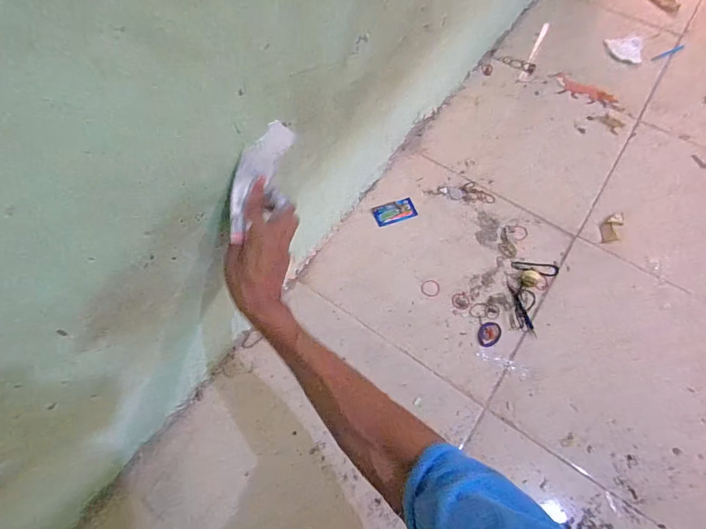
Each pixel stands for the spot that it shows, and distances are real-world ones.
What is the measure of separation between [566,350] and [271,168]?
58.4 centimetres

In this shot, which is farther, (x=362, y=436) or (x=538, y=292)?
(x=538, y=292)

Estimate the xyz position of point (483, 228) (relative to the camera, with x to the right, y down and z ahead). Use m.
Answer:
(0.261, -0.072, 0.801)

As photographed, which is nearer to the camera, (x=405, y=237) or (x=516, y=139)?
(x=405, y=237)

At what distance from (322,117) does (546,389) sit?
0.555 m

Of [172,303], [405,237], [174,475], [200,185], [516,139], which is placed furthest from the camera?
[516,139]

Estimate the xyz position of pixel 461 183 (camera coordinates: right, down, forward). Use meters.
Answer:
(0.231, -0.172, 0.852)

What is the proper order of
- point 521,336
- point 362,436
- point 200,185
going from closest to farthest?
point 362,436
point 200,185
point 521,336

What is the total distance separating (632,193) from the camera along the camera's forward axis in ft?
3.619

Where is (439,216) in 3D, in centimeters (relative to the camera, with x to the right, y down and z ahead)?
(17.7, -9.8, 81.6)

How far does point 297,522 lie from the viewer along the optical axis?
565 millimetres

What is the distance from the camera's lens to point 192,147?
0.379 meters

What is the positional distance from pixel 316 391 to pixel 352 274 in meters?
0.364

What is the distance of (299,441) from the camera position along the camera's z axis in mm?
601

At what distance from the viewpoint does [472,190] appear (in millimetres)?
848

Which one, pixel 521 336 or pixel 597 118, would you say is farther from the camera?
pixel 597 118

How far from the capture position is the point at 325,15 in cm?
43.9

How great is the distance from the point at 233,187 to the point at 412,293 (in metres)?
0.409

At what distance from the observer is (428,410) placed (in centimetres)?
63.1

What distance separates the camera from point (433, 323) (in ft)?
2.315

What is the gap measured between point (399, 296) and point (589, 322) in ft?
1.109

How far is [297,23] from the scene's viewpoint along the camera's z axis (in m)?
0.404

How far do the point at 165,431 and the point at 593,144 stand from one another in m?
1.048
